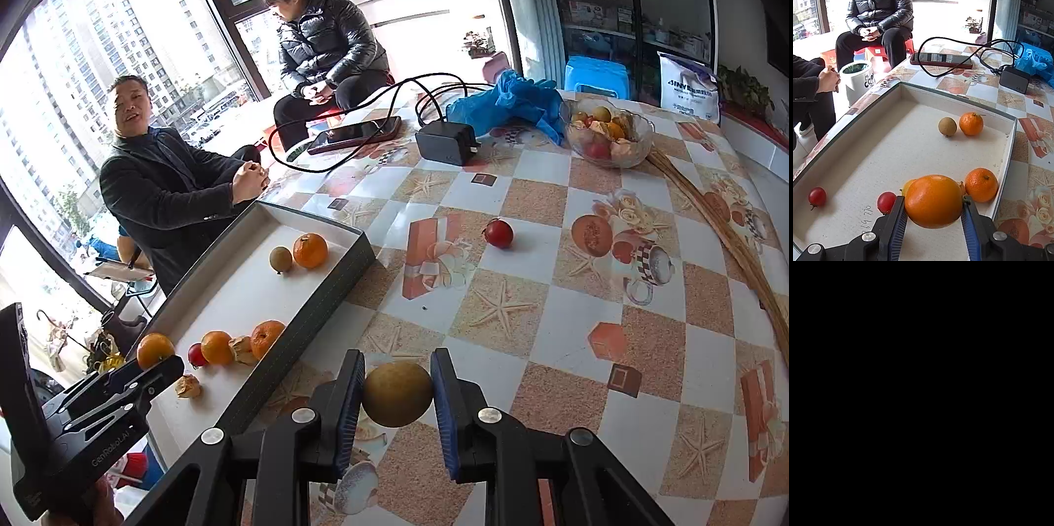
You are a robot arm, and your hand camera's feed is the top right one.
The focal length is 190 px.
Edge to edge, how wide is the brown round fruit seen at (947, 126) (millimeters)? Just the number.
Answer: 26
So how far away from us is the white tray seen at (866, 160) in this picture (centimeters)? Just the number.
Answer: 23.3
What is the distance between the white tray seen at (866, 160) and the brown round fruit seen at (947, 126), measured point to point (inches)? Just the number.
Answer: 4.7
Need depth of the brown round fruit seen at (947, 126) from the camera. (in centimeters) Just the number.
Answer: 25.4
